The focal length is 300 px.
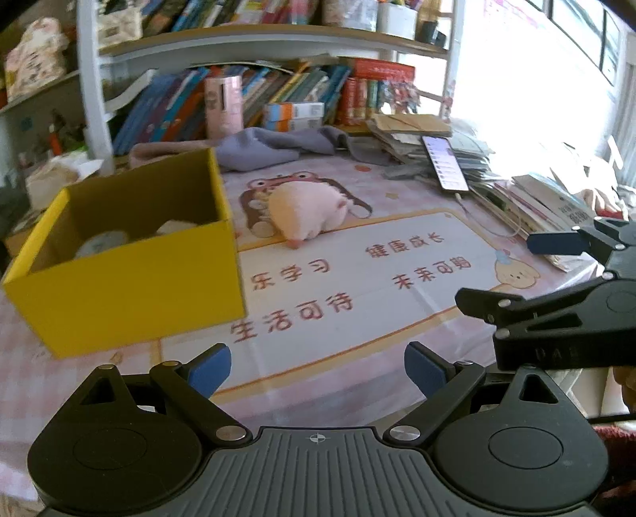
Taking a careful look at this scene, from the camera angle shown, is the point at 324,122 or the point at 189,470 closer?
the point at 189,470

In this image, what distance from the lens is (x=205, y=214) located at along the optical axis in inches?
16.54

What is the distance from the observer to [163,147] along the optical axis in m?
0.515

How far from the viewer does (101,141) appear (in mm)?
480

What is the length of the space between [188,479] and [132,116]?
0.788 meters

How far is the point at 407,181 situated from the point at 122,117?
0.709 metres

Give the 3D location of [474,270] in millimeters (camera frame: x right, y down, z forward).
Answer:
(221, -6, 381)

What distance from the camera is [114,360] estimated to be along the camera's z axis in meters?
0.242

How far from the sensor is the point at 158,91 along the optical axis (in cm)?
53.6

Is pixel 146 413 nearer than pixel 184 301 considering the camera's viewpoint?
Yes

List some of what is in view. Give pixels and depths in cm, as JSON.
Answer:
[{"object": "yellow box", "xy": [131, 286], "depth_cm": 21.7}, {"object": "printed mat", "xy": [358, 286], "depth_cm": 34.5}, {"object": "pink plush toy", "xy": [308, 211], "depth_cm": 37.3}]

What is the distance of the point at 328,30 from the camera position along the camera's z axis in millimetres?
522

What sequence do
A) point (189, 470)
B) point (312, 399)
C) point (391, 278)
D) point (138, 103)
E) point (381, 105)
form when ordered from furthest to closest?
point (381, 105), point (138, 103), point (391, 278), point (312, 399), point (189, 470)

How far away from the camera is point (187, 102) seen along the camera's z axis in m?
0.580

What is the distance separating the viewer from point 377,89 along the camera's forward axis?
0.783 meters

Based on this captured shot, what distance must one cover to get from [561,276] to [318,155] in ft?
1.933

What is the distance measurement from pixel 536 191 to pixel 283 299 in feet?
1.758

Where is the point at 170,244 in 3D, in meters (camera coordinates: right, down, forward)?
(-0.116, -0.024, 0.210)
